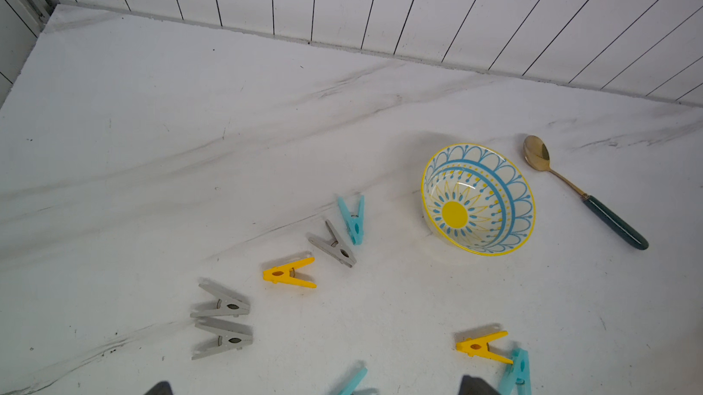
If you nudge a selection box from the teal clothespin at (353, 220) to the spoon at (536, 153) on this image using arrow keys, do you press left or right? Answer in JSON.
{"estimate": "right"}
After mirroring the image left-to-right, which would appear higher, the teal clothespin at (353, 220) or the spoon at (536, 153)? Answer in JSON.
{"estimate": "the spoon"}
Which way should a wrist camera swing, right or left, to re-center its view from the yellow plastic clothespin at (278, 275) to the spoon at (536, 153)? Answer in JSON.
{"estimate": "right"}
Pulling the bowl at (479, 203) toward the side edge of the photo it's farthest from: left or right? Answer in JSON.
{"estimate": "left"}
